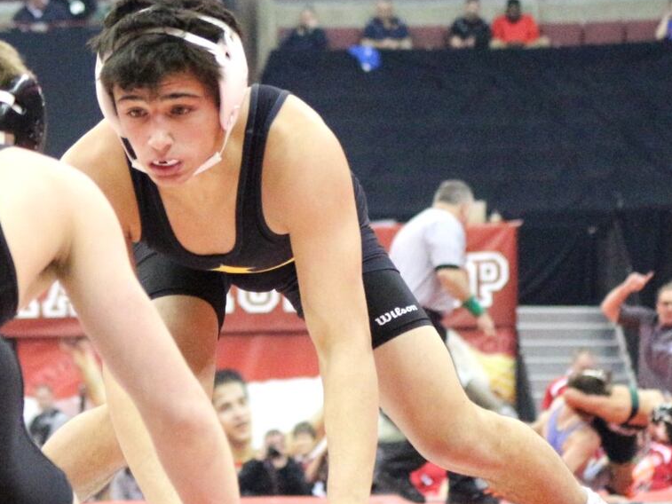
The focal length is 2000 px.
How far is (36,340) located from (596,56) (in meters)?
7.36

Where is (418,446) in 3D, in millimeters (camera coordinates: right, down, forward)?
(184, 435, 4494)

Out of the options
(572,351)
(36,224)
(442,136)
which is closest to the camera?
(36,224)

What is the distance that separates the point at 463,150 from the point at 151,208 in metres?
13.8

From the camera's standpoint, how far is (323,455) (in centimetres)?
1221

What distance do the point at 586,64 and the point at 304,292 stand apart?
14550 mm

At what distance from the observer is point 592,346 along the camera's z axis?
15582mm

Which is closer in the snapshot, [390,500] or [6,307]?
[6,307]

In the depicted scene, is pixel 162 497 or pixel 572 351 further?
pixel 572 351

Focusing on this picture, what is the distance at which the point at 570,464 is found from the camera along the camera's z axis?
1077 cm

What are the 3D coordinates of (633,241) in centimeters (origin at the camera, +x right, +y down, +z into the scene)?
(243, -9, 1657)

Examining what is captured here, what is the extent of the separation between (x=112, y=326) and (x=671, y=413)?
9.05m

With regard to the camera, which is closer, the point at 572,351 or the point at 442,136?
the point at 572,351

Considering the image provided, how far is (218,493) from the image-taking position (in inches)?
117

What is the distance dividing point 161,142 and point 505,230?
9686 mm

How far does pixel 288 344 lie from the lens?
12.8 metres

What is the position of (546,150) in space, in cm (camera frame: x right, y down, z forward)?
(187, -90, 1790)

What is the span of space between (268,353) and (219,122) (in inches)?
360

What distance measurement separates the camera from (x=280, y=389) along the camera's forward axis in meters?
12.7

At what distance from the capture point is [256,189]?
4074 millimetres

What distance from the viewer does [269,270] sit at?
4.44 meters

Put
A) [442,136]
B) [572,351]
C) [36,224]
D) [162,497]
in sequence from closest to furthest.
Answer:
[36,224]
[162,497]
[572,351]
[442,136]

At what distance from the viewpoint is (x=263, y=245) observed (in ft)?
13.9
